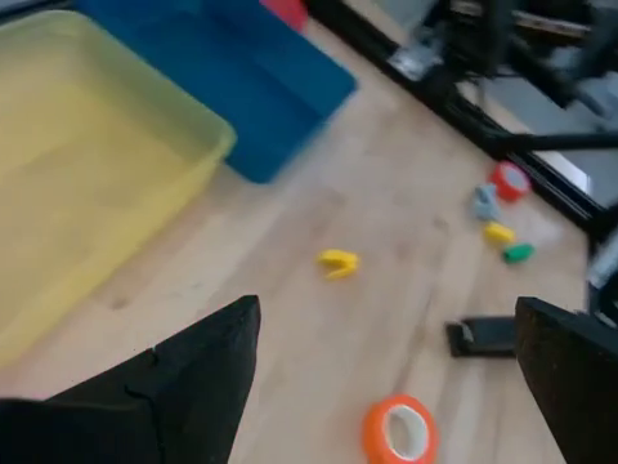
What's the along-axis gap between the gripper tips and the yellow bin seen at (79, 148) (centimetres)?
27.9 centimetres
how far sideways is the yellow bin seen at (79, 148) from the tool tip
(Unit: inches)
9.8 inches left
